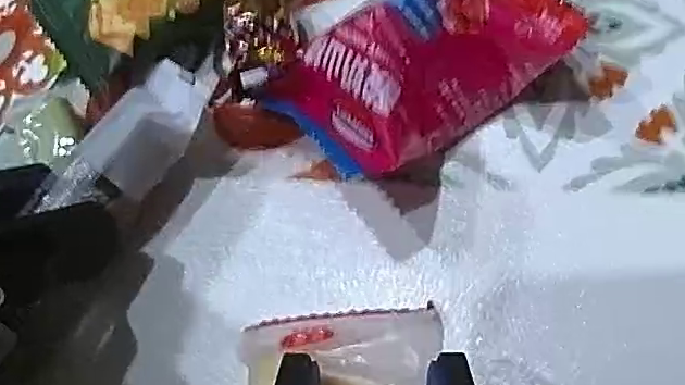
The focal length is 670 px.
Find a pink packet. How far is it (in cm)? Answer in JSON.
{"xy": [431, 60], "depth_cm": 14.2}
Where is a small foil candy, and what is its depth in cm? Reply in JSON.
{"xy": [262, 40], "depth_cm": 16.4}
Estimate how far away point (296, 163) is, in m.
0.17
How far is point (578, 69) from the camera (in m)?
0.16
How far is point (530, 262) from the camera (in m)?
0.14
